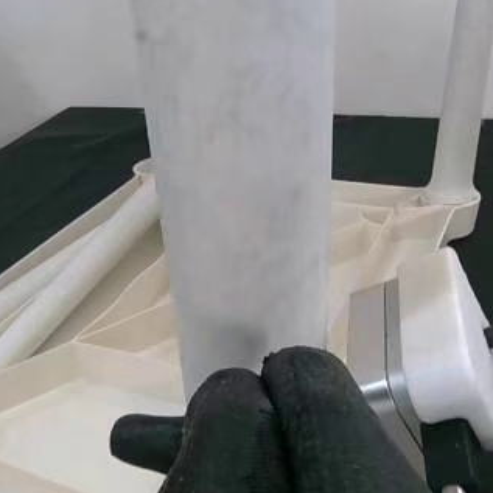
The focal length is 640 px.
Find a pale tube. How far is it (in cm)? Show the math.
Position in the image: (453, 187)
Edge pixels: (448, 72), (488, 76)
Size in the image = sqrt((488 - 448)^2 + (76 - 72)^2) = 40 px
Actual size ≈ 3.5 cm
Depth = focal length * actual size / size in the image = 640 * 3.5 / 40 = 56.0 cm
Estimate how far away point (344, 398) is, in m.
0.08
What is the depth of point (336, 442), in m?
0.07
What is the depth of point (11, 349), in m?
0.47
